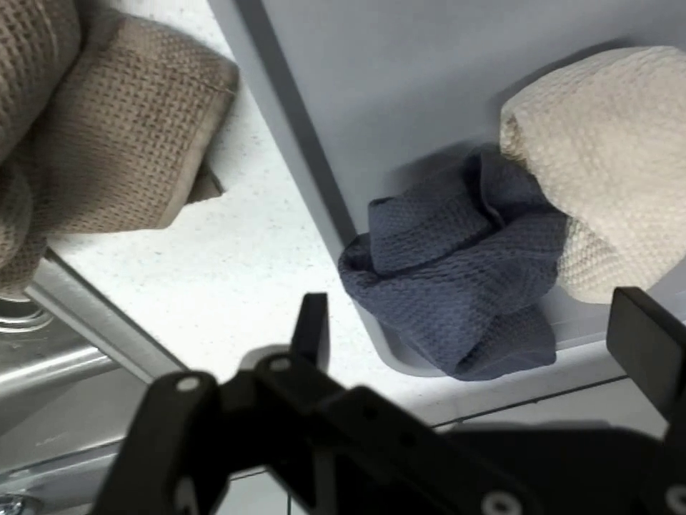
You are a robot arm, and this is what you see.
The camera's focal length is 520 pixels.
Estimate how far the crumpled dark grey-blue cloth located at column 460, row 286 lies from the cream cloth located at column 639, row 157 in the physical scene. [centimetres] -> Roughly 10.6 centimetres.
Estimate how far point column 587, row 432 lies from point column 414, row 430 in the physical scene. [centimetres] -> Roughly 3.4 centimetres.
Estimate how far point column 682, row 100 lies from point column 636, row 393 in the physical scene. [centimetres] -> Roughly 38.8 centimetres.
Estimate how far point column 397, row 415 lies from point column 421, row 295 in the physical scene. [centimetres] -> Roughly 19.9 centimetres.
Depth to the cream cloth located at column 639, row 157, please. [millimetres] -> Close to 239 millimetres.
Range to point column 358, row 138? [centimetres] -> Its depth is about 29.9 centimetres.
